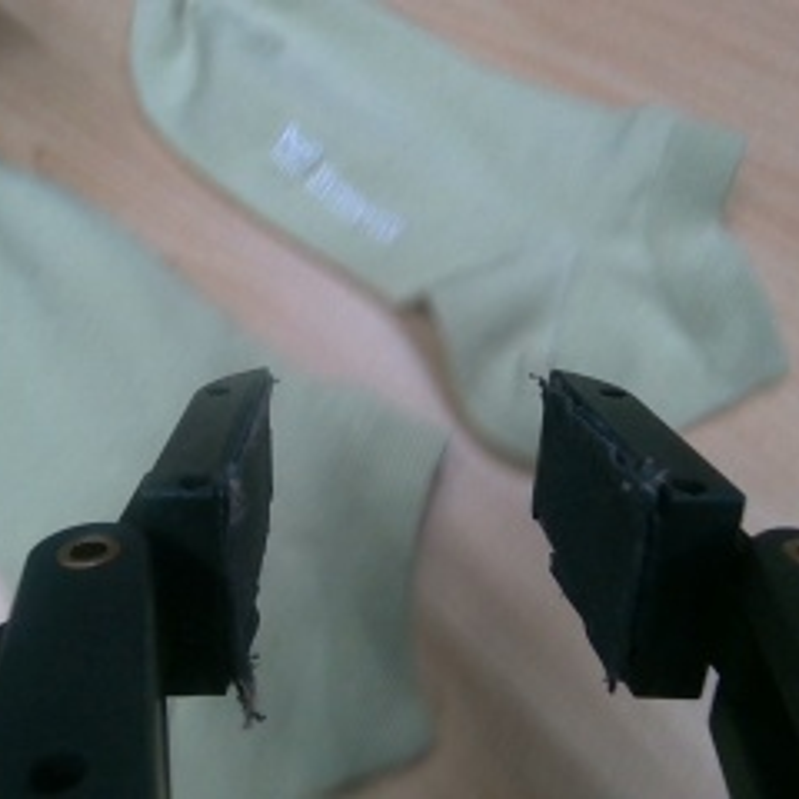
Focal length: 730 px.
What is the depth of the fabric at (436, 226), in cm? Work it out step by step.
Physical span: about 17.3 cm
Edges: (153, 124), (779, 351)
Span in pixels = sqrt((779 - 153)^2 + (351 - 124)^2) = 666 px
Depth = focal length * physical span / span in pixels = 730 * 17.3 / 666 = 19.0 cm
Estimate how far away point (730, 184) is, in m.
0.187
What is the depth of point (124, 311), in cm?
16.8
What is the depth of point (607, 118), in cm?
19.9
